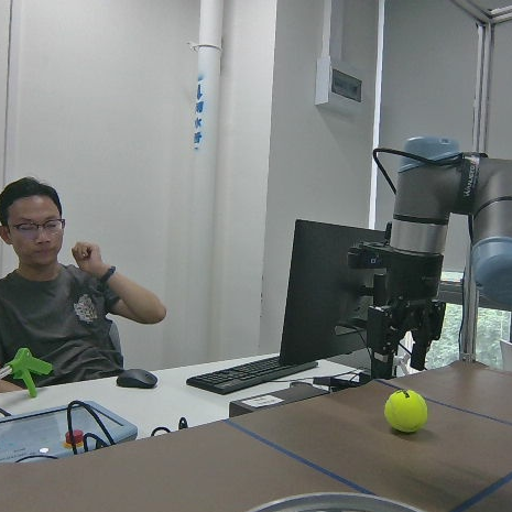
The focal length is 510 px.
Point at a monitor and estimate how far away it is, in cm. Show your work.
Location: (329, 294)
Edge pixels: (326, 356), (341, 226)
Span in the image = √((341 − 326)² + (356 − 226)²) = 131 px
Physical span ≈ 31.1 cm
Depth = focal length × physical span / span in the image = 510 × 31.1 / 131 = 121.1 cm
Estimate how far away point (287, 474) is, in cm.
65.7
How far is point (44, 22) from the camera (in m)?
2.341
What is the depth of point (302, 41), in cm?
258.5
